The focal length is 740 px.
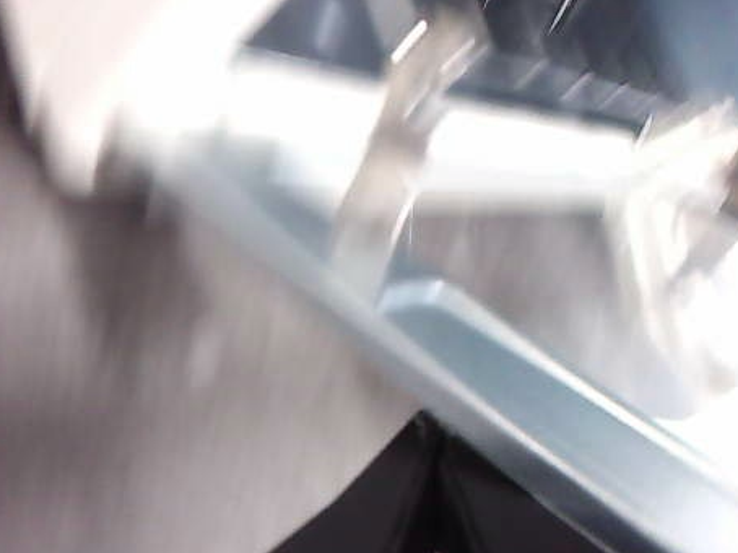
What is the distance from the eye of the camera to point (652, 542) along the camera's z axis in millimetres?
100

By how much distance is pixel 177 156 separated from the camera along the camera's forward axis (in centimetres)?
17.9

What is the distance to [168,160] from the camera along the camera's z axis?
0.177m

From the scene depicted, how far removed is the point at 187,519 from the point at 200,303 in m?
0.063

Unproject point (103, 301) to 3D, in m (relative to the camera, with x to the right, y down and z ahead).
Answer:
(-0.071, 0.007, 0.207)

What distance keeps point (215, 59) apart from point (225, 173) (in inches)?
1.67

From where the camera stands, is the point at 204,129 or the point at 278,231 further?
the point at 204,129

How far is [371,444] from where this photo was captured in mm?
250

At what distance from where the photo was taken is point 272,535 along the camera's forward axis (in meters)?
0.212

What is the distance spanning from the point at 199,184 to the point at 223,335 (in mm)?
61

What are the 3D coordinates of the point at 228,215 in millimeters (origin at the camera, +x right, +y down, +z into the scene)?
(-34, -15, 181)

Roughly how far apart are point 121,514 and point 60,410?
29 millimetres

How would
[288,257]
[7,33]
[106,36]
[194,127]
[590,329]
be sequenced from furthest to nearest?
[590,329] > [7,33] > [194,127] > [288,257] > [106,36]

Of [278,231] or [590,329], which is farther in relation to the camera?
[590,329]

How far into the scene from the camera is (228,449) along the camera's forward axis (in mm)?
214

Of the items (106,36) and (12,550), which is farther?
(12,550)

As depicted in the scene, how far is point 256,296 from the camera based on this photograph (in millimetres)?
243

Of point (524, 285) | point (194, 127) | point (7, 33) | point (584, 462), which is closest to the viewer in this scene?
point (584, 462)

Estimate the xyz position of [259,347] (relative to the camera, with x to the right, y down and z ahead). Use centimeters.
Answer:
(-3.4, 2.2, 23.6)

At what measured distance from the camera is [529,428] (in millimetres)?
109

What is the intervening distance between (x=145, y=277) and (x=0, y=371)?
0.048 meters

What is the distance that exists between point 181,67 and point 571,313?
27.7cm

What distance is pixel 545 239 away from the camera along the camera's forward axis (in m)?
0.384
